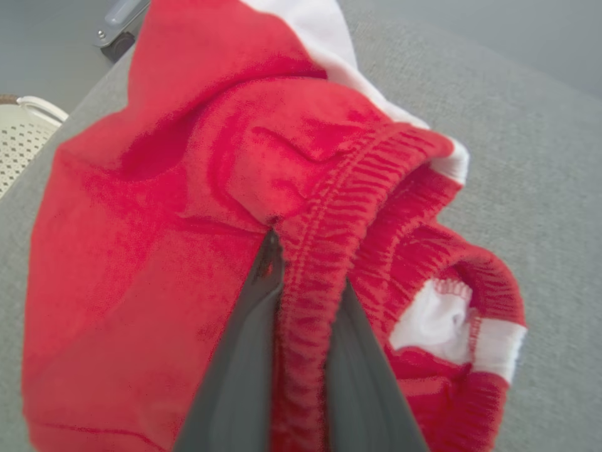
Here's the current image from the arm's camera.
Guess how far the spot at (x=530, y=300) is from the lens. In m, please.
About 0.148m.

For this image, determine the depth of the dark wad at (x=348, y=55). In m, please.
I don't see the dark wad anywhere in the frame.

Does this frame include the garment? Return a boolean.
True

